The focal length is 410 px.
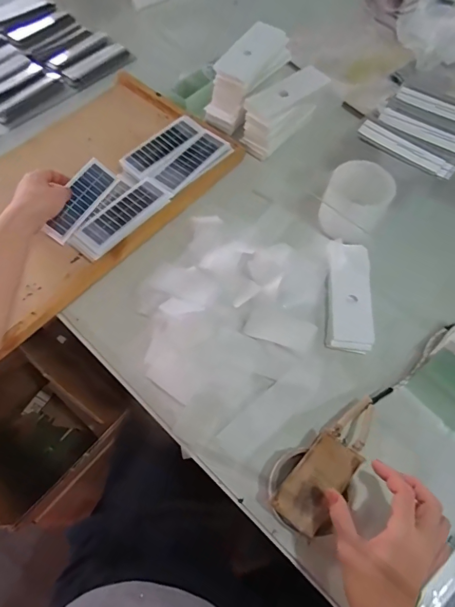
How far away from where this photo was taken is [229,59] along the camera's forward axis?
654mm

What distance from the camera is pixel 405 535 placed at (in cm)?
36.6

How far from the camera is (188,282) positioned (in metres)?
0.550

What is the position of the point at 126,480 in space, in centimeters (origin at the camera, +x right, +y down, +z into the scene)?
(-16.1, 28.2, 64.6)

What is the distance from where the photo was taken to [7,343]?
0.515 metres

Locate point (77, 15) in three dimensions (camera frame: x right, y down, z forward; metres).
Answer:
(-0.367, -0.705, 0.992)

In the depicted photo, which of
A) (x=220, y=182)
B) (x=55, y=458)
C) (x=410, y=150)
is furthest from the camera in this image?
(x=55, y=458)

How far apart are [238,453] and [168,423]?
0.090 m

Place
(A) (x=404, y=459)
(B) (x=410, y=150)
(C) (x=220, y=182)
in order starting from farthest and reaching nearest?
(C) (x=220, y=182) > (B) (x=410, y=150) > (A) (x=404, y=459)

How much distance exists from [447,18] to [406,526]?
33.32 inches

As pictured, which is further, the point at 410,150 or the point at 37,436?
the point at 37,436

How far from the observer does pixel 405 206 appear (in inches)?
27.58

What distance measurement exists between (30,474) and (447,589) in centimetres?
84.0

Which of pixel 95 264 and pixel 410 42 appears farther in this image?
pixel 410 42

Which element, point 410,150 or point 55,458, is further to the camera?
point 55,458

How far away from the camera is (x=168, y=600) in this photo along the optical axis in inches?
16.40

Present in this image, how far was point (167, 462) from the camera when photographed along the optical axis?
0.603 metres

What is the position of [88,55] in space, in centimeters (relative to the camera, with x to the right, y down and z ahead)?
(-27.7, -49.4, 80.9)

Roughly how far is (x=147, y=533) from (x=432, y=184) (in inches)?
26.86

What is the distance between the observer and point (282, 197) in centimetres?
65.2

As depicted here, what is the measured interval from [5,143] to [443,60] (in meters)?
0.807

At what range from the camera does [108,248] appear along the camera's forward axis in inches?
22.51

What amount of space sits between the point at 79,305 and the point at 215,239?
0.214 metres
